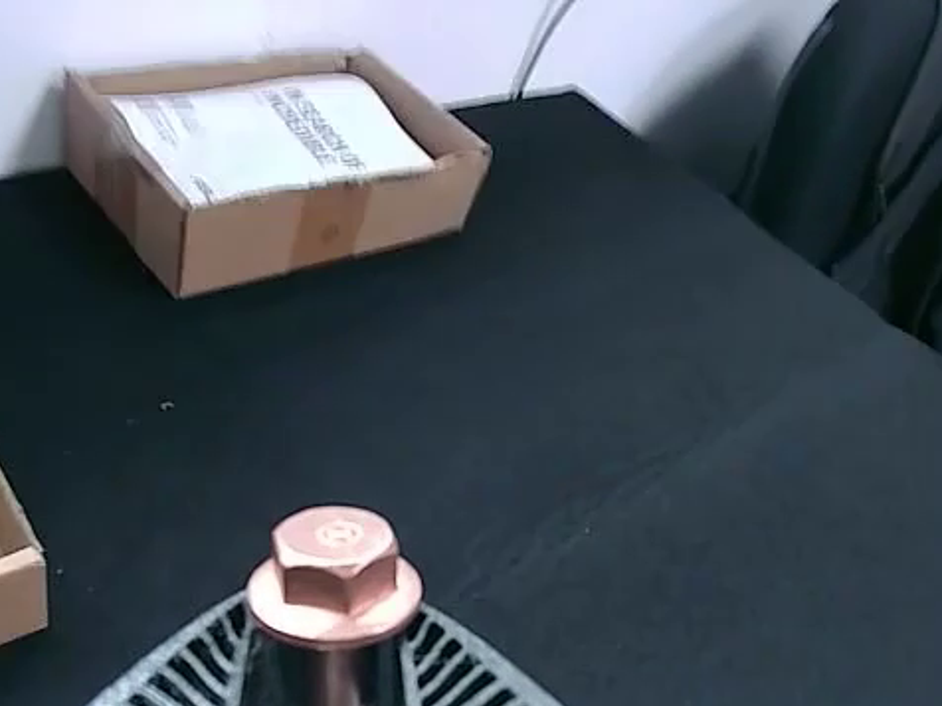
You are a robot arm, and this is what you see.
Prompt: Suppose the copper bolt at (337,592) doesn't move. Would the cardboard box at (250,238) have to travel farther from the camera or closer to the camera to reach it?
A) closer
B) farther
Response: A) closer

Prompt: From what you can see on screen, is the cardboard box at (250,238) up or down from the copper bolt?
A) down
B) up
Response: B) up

Prompt: With the wrist camera held in place, toward which side should the cardboard box at (250,238) be moved to centre it horizontally in the image?
A) right
B) left
Response: A) right

